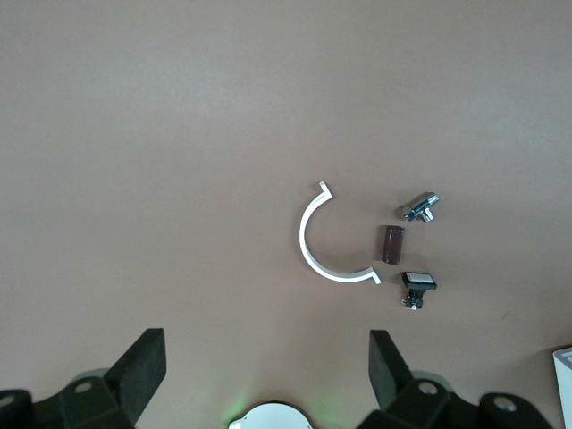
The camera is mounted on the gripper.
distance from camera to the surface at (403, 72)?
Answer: 53.9 cm.
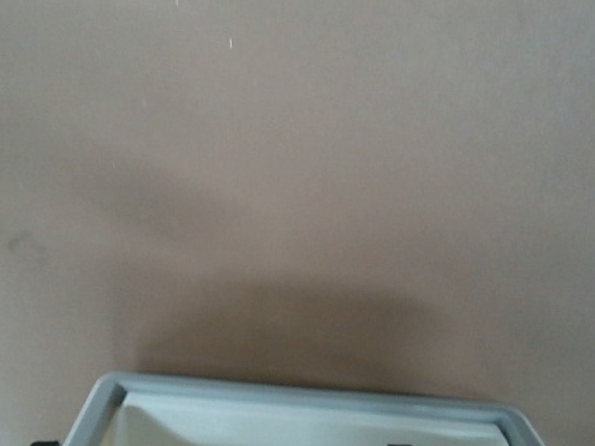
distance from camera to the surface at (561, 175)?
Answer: 32.2 cm.
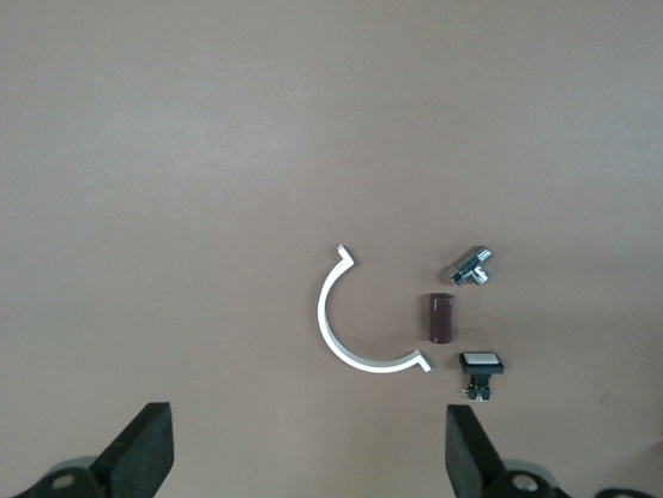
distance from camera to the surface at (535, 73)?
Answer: 57.0 cm.
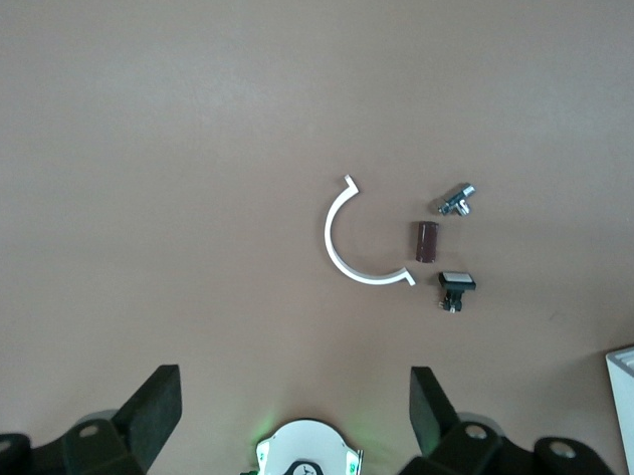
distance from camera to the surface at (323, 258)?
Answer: 63.6 cm.
